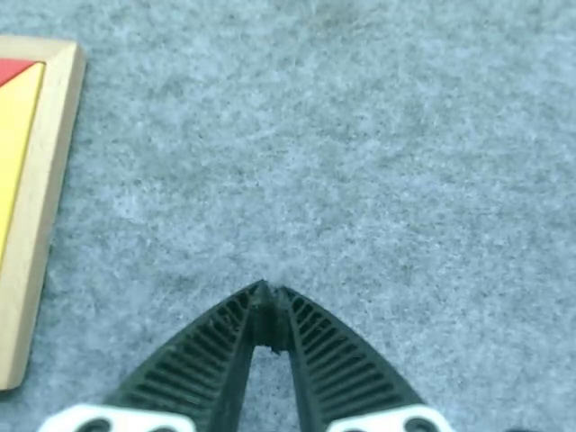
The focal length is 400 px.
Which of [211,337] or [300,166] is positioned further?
[300,166]

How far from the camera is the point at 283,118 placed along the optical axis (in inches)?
6.10

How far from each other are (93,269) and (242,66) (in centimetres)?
9.3

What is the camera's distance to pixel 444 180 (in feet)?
0.499

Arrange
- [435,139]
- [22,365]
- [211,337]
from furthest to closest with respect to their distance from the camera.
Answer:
[435,139] > [22,365] > [211,337]

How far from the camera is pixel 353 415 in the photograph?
79 mm

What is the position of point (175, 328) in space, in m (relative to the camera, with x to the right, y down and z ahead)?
(-0.041, 0.037, 0.136)

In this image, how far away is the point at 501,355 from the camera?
0.460 feet

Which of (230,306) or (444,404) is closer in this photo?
(230,306)

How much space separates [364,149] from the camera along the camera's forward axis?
154mm

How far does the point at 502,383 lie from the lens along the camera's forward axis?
0.138m

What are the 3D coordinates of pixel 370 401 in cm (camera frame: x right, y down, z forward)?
(1.4, 3.7, 8.2)

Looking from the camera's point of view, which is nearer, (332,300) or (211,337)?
(211,337)

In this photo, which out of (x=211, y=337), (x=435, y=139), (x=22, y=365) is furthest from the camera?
(x=435, y=139)

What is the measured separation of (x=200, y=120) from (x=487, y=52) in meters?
0.118

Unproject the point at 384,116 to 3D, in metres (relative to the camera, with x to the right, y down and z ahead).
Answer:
(0.033, -0.039, 0.157)

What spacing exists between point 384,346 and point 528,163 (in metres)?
0.088

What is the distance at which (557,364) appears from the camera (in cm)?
14.1

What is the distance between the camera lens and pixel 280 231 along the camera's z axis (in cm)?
14.6

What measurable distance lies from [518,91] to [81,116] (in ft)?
0.553

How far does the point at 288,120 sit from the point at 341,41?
0.040 m

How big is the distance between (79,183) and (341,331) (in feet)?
0.351

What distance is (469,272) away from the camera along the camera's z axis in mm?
146
